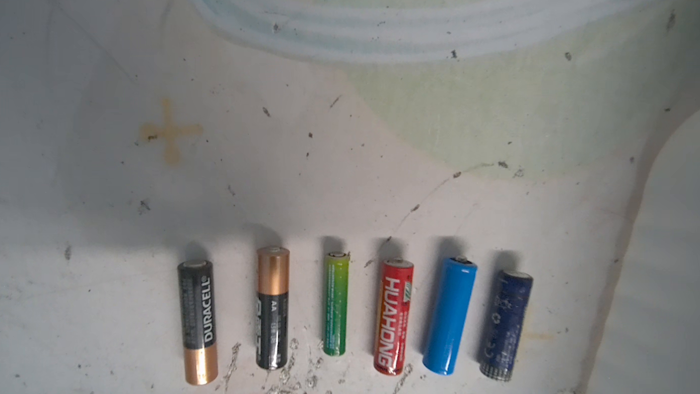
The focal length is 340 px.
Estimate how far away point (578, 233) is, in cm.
15.9
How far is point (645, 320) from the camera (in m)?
0.146
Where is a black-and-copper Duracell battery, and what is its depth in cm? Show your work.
Pixel: (196, 280)
Edges: (194, 260), (203, 384)
Apparent size = sqrt((203 - 194)**2 + (384 - 260)**2) = 124 px
Physical size ~ 5.0 cm
Depth = focal length * physical size / apparent size = 340 * 5.0 / 124 = 13.7 cm
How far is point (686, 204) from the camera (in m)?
0.135
